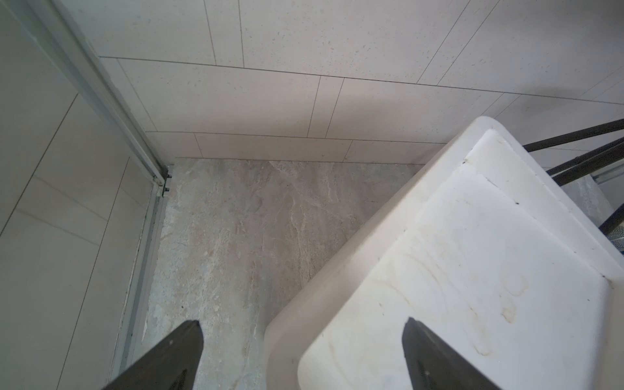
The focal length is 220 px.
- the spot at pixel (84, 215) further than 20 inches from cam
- No
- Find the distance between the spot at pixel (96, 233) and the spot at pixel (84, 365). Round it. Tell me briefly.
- It's about 6 inches.
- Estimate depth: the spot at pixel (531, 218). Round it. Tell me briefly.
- Close to 7 inches.
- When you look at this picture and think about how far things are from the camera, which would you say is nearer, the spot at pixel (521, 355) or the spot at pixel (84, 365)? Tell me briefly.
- The spot at pixel (521, 355) is closer.
